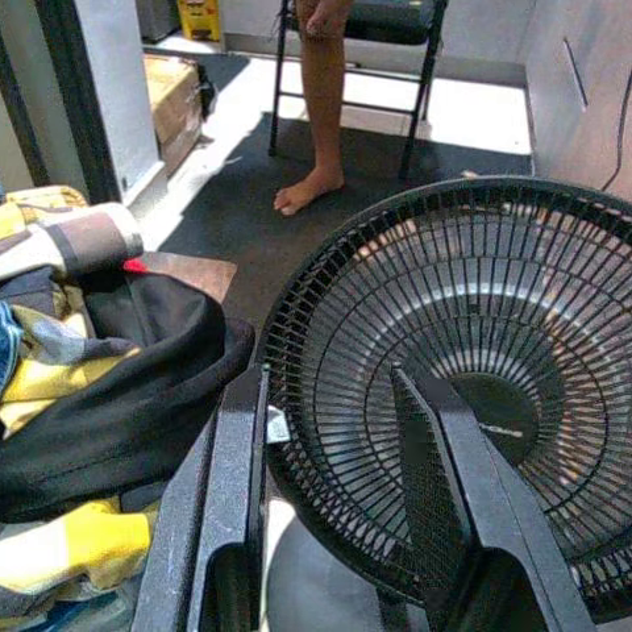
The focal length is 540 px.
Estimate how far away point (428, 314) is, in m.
0.387
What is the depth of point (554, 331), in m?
0.374
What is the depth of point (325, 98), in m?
1.158
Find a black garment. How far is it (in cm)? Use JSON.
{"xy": [119, 435], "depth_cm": 23.2}
